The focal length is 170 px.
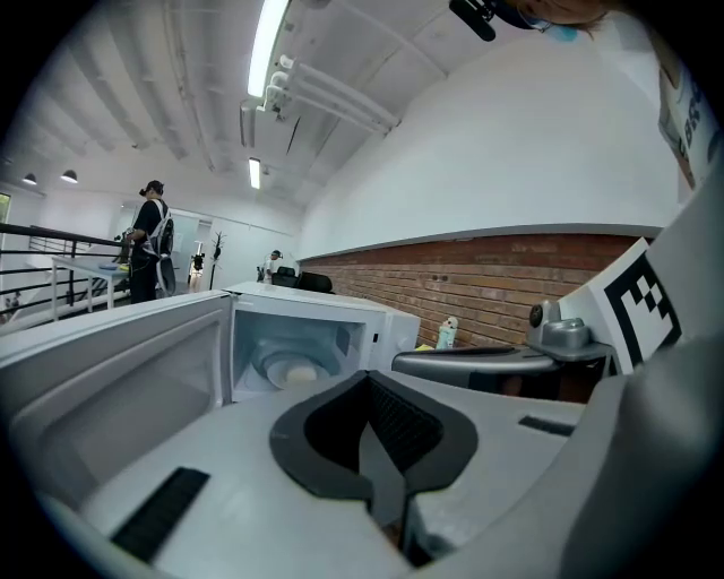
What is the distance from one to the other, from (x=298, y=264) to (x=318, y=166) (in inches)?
98.27

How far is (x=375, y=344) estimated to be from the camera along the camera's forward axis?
41.6cm

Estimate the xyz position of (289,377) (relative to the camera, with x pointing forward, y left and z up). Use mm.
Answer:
(352, 172, -210)

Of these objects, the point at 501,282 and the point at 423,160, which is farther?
the point at 423,160

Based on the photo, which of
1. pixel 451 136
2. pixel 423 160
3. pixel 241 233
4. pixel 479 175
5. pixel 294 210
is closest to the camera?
pixel 479 175

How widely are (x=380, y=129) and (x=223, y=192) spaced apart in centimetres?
422.7

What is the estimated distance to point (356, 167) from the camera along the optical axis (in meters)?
2.049

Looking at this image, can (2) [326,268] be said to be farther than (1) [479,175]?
Yes

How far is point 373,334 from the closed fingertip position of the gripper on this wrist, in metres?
0.310

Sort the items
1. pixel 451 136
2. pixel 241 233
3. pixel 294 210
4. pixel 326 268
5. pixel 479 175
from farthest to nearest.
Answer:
pixel 294 210
pixel 241 233
pixel 326 268
pixel 451 136
pixel 479 175

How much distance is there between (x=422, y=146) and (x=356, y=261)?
1.271m

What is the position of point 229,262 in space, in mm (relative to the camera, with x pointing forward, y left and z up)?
(3599, 3328, 590)

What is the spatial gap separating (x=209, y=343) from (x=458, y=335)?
1.002 m

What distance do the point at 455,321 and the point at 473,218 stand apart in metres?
0.518

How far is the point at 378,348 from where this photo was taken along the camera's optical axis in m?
0.413

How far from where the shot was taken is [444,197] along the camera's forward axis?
88.1 cm

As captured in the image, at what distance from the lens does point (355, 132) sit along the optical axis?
75.16 inches

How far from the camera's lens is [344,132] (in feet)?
6.360

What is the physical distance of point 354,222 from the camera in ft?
5.909

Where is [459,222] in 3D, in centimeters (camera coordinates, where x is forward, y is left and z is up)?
(78.8, -49.9, 33.4)

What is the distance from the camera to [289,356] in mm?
485

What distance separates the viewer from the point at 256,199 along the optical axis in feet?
12.352

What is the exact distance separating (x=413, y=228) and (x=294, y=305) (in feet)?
3.170

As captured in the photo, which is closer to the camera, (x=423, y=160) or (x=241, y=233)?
(x=423, y=160)

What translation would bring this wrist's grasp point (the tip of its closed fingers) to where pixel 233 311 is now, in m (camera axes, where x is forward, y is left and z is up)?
(0.162, 0.248, 0.007)

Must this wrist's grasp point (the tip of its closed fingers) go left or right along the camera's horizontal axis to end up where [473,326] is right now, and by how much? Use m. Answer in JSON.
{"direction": "right", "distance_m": 0.558}

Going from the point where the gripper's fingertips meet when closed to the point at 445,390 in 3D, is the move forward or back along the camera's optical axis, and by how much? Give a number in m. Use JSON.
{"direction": "back", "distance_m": 0.039}
